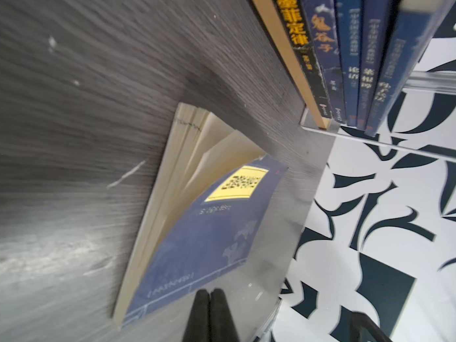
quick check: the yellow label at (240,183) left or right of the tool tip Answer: right
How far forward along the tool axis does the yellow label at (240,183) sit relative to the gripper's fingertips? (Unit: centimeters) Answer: 8.8 centimeters
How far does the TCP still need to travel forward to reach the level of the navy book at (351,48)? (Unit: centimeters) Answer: 5.2 centimeters
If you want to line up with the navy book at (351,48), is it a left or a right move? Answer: right
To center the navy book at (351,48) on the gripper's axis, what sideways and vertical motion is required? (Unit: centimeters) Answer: right by 6.7 centimeters, up by 9.2 centimeters
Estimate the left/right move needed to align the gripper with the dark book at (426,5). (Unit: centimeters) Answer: right by 6.2 centimeters
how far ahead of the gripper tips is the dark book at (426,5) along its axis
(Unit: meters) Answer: 0.013 meters
